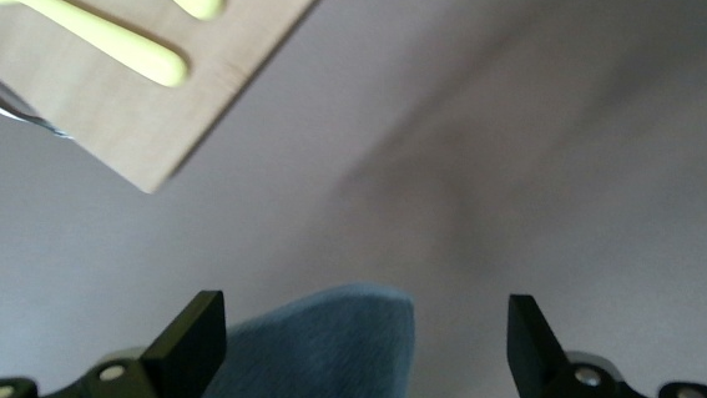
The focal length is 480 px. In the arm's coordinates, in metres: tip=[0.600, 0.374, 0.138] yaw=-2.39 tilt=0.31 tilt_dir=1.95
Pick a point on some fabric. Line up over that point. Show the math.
Fabric: pixel (326, 359)
Where the gripper would land: (408, 134)
Gap right in the image ≈ -0.016 m
Gap up in the image ≈ -0.023 m
Image right, in the arm's axes = (cos(yaw), sin(yaw)) = (cos(-2.39), sin(-2.39)) = (-0.731, -0.683)
Image up, in the arm's axes = (-sin(yaw), cos(yaw)) = (0.683, -0.731)
Move = gap right · image right + gap up · image up = -0.016 · (-0.731, -0.683) + (-0.023) · (0.683, -0.731) = (-0.004, 0.028) m
Goal = tip + move = (0.600, 0.374) + (-0.004, 0.028) = (0.596, 0.402) m
Distance to move = √((-0.004)² + 0.028²) = 0.028 m
Lined up before moving (within 0.02 m)? 0.028 ≥ 0.02, so no
